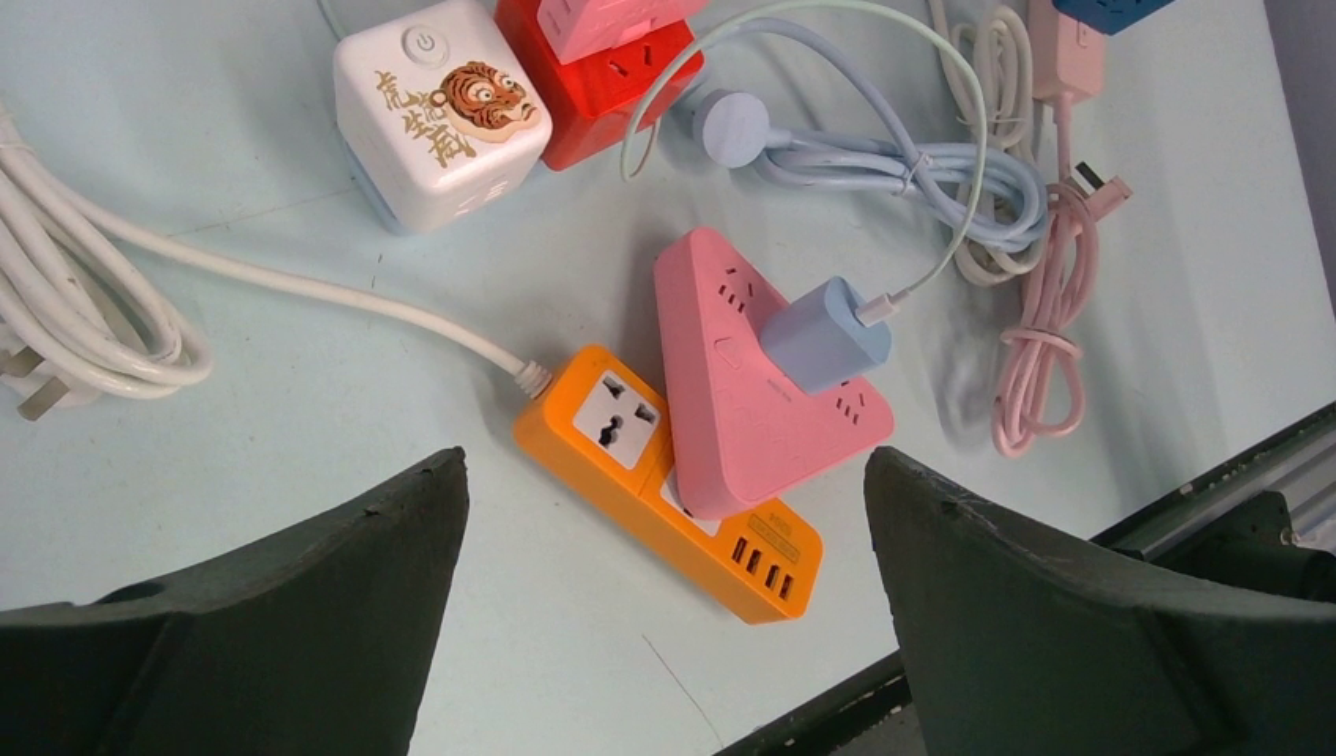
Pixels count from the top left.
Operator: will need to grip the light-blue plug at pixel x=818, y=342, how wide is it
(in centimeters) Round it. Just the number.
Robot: 4
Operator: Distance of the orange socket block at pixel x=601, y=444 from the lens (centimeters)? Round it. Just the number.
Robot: 29
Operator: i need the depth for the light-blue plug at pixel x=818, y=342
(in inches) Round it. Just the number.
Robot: 12
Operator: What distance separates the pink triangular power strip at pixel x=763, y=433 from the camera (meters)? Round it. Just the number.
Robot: 0.30
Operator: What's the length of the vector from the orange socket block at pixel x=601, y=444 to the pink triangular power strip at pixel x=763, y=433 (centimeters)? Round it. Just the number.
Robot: 7
